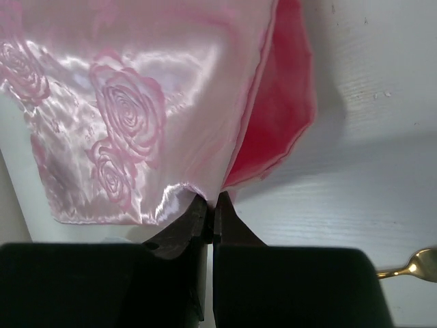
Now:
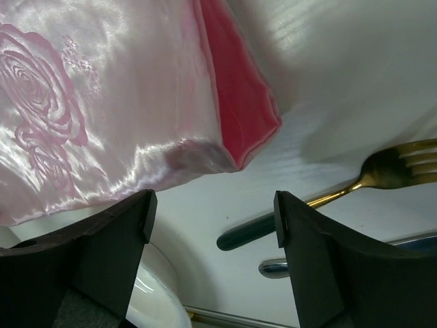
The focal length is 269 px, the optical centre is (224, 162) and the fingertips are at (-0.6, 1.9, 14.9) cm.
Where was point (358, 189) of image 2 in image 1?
[403, 275]
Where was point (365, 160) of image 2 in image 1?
[417, 253]
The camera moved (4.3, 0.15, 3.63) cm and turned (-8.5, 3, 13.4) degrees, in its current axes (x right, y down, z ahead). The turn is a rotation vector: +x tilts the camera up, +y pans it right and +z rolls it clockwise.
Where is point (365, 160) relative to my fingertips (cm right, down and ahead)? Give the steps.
Match in image 1: (417, 253)
Lens distortion: small
Corrected for the turn = (417, 253) rotated by (8.5, -3, -13.4) degrees = (402, 166)
Parallax in x = 402 - 365 = 37 px
Pixels from centre = 402 - 224 = 178 px
Depth = (focal length * move right - pixels from centre * move ahead) / parallax = (269 * 4.3 - 178 * 3.63) / 37 = (1156.7 - 646.14) / 37 = 510.56 / 37 = 13.8 cm
Right of the camera = (x - centre x) * depth / focal length = (365 - 224) * 13.8 / 269 = 7.2 cm
Down from the camera = (y - centre y) * depth / focal length = (160 - 162) * 13.8 / 269 = -0.1 cm
From the fingertips = (right, down, depth) - fingertips = (7.2, -0.1, 13.8) - (-0.6, 1.9, 14.9) = (7.8, -2.0, -1.1) cm
Would closing now pinch that exact spot? no
